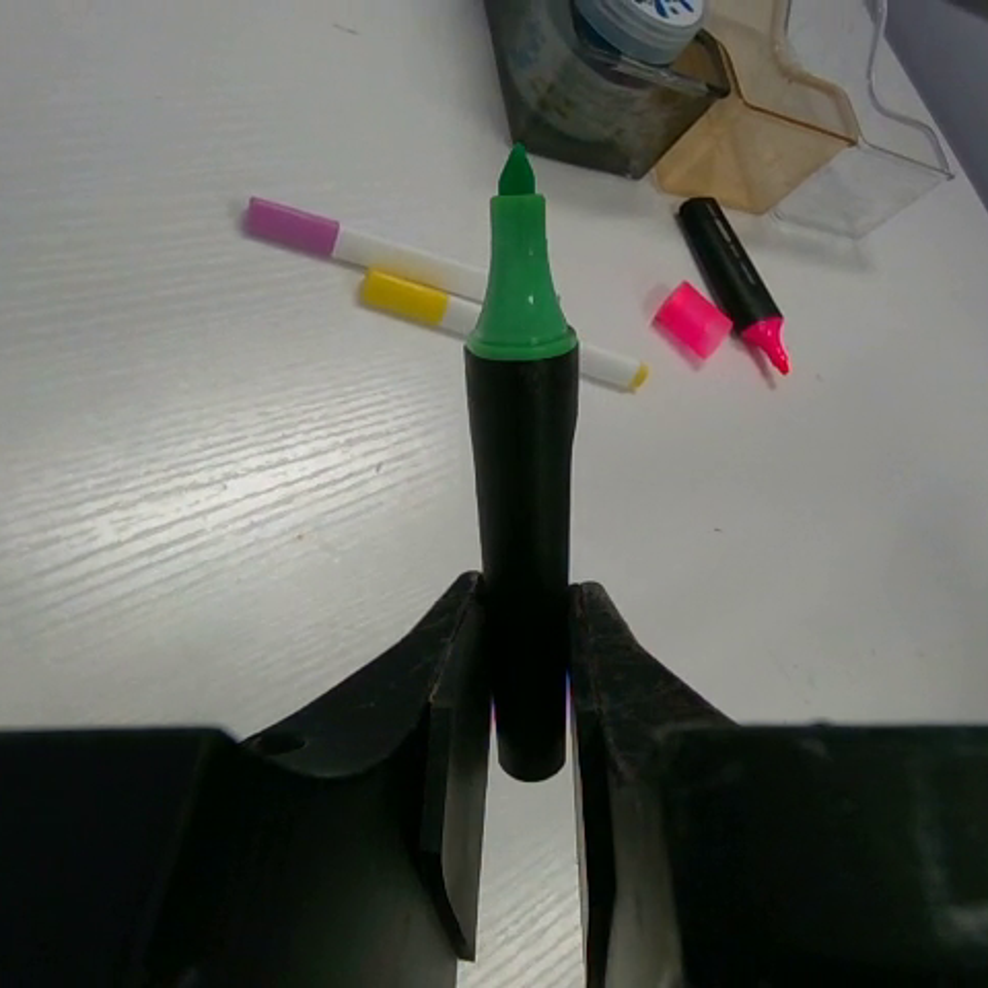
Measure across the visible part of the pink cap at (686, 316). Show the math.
Real size ≈ 3.1 cm
Opposite edges: (668, 300), (719, 345)
Apparent size = sqrt((719 - 668)^2 + (345 - 300)^2) = 68 px
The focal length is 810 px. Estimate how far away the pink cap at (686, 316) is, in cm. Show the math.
Distance = focal length * real size / apparent size = 810 * 3.1 / 68 = 36.9 cm
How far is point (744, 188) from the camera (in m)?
0.41
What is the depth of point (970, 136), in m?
0.63
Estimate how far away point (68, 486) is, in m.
0.22
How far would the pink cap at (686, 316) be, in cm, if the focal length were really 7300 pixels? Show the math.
Distance = focal length * real size / apparent size = 7300 * 3.1 / 68 = 332.8 cm
